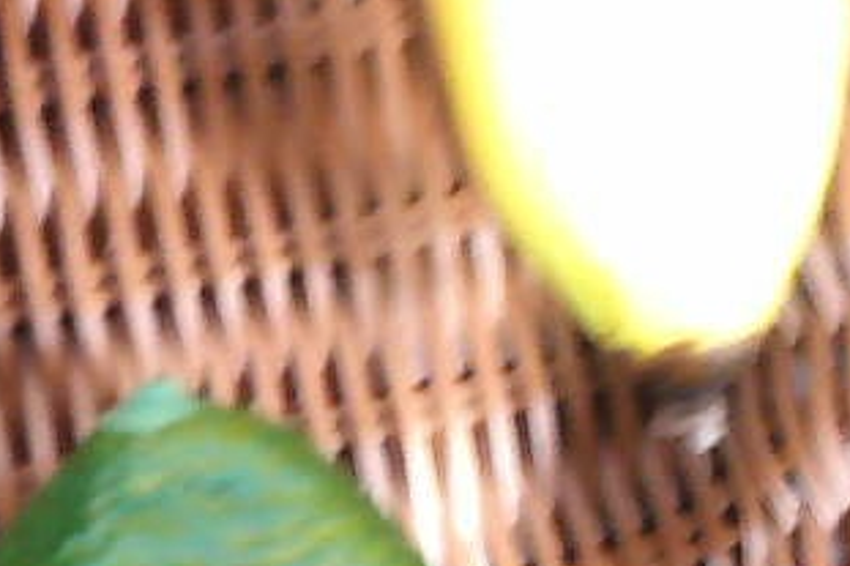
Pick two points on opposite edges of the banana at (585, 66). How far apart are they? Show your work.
Real span ~ 3.9 cm
Opposite edges: (442, 72), (849, 57)
Apparent span = sqrt((849 - 442)**2 + (72 - 57)**2) = 407 px
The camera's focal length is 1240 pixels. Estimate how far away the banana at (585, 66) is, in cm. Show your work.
Depth = focal length * real span / apparent span = 1240 * 3.9 / 407 = 11.9 cm
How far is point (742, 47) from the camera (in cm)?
11.5
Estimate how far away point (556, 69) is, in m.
0.119
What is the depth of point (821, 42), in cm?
11.8
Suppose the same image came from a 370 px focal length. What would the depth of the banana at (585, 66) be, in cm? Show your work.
Depth = focal length * real span / apparent span = 370 * 3.9 / 407 = 3.5 cm
